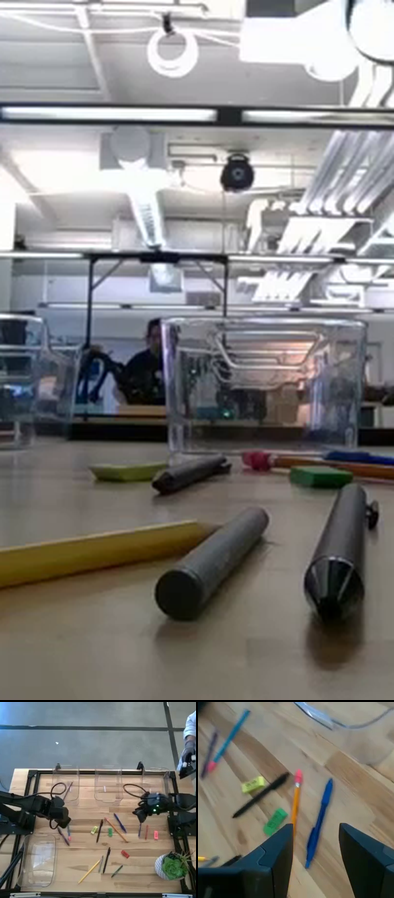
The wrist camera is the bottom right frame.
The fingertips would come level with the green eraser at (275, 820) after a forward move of 177 mm.
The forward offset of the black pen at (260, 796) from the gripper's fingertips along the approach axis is 217 mm.
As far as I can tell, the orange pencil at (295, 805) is 294 mm from the camera.
